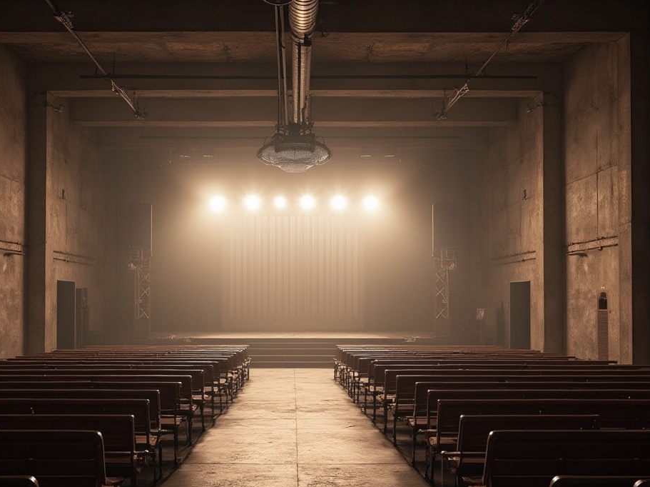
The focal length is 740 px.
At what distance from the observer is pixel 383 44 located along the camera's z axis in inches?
541

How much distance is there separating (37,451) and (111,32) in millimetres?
9587

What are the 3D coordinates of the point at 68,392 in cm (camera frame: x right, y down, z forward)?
(-193, 112, 550)

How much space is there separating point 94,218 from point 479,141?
10883 mm

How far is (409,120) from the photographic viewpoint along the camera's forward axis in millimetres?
17052

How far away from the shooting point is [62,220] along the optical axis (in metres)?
16.9

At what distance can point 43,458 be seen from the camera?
3650 mm

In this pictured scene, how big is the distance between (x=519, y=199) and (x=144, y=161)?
37.9 feet

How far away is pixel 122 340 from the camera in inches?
834

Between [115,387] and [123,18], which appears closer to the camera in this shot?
[115,387]

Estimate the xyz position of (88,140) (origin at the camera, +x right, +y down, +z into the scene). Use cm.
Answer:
(-623, -272, 1920)

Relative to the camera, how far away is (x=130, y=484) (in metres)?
5.78

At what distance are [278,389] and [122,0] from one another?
6.94 meters

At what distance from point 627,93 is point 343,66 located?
5.42 m

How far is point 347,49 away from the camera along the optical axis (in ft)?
45.9

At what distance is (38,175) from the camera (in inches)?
601

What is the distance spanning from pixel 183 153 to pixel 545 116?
356 inches

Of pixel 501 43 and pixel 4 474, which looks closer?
pixel 4 474

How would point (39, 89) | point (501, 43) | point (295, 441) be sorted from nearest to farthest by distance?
1. point (295, 441)
2. point (501, 43)
3. point (39, 89)

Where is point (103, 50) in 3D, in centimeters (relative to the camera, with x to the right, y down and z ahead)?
(-427, -372, 1407)

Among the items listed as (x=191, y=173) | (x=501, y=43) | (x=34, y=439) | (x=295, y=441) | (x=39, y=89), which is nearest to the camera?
(x=34, y=439)

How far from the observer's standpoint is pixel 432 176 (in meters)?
23.5

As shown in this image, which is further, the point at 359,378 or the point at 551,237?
the point at 551,237
